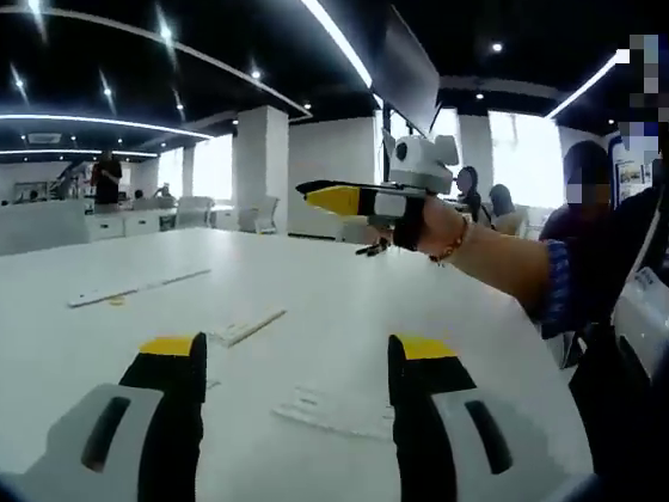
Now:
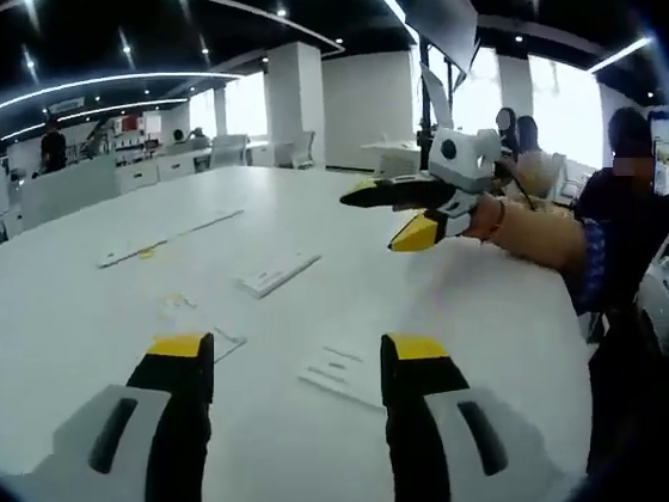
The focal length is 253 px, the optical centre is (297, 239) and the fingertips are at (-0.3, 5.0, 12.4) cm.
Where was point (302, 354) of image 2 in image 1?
[275, 393]
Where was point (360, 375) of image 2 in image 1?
[333, 409]
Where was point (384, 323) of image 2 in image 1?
[355, 361]
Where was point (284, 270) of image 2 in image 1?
[252, 323]
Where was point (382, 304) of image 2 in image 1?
[351, 346]
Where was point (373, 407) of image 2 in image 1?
[351, 434]
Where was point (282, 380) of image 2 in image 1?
[257, 414]
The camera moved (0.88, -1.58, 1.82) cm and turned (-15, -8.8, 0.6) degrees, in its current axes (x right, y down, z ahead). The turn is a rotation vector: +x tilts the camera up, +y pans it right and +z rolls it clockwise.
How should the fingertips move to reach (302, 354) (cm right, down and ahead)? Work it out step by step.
Match in image 1: (275, 393)
Lens distortion: too large to triangulate
Depth ≈ 18.1 cm
Right of the camera ≈ 0.4 cm
Down from the camera ≈ 8.9 cm
Offset = (right, down, depth) - fingertips = (0.4, 8.9, 18.1) - (-0.3, 5.0, 12.4) = (0.7, 3.9, 5.7) cm
Between the fingers? no
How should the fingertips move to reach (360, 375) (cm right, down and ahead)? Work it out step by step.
Match in image 1: (333, 409)
Lens distortion: too large to triangulate
Depth ≈ 15.7 cm
Right of the camera ≈ 4.4 cm
Down from the camera ≈ 9.7 cm
Offset = (right, down, depth) - fingertips = (4.4, 9.7, 15.7) - (-0.3, 5.0, 12.4) = (4.7, 4.7, 3.3) cm
Between the fingers? no
